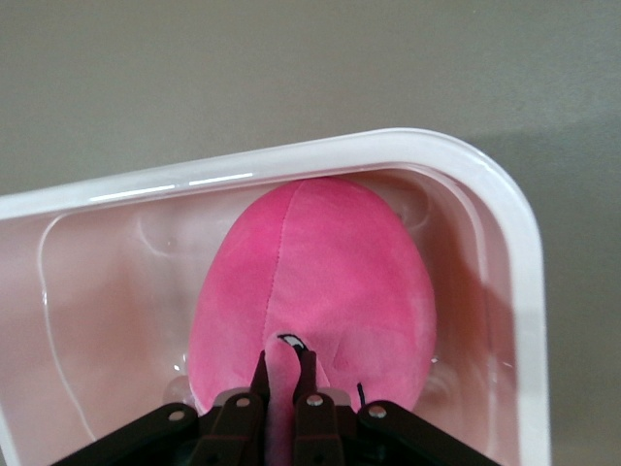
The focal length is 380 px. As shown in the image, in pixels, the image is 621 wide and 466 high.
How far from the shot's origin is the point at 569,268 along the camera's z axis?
0.28 metres

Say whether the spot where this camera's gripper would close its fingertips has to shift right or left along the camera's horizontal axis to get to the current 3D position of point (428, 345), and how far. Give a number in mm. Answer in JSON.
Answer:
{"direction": "right", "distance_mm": 72}

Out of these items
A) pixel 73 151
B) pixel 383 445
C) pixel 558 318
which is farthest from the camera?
pixel 73 151

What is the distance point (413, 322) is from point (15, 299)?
0.863 feet

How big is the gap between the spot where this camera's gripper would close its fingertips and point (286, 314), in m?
0.03

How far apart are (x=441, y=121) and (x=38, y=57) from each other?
363 mm

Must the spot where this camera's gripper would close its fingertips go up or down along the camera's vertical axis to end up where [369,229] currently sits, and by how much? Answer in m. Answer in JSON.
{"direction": "up", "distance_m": 0.062}

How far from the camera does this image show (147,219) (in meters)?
0.34

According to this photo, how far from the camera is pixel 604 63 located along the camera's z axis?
244 mm

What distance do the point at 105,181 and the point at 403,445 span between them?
0.566 feet

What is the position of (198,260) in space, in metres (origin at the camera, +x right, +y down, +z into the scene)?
(-0.105, 0.024, 0.346)

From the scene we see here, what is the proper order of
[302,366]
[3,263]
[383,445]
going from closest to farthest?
[383,445] < [302,366] < [3,263]

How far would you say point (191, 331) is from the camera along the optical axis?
20.0cm

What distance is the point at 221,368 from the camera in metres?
0.17

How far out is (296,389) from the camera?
5.03 inches

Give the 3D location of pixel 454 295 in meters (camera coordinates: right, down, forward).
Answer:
(0.105, 0.045, 0.278)

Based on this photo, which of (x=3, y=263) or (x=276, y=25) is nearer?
(x=3, y=263)

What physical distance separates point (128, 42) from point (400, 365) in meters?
0.33

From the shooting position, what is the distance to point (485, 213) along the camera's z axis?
0.15 m

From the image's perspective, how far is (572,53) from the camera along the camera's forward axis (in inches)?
9.73

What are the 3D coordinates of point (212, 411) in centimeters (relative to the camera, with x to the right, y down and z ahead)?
(-3.3, 5.7, 12.1)

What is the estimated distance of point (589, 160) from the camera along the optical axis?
25.8 centimetres

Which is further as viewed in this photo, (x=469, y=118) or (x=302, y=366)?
(x=469, y=118)

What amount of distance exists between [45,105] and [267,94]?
223 millimetres

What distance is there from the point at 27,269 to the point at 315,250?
213 mm

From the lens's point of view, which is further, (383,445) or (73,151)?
(73,151)

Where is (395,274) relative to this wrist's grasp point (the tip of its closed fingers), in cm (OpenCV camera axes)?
(5.4, -3.9, 3.2)
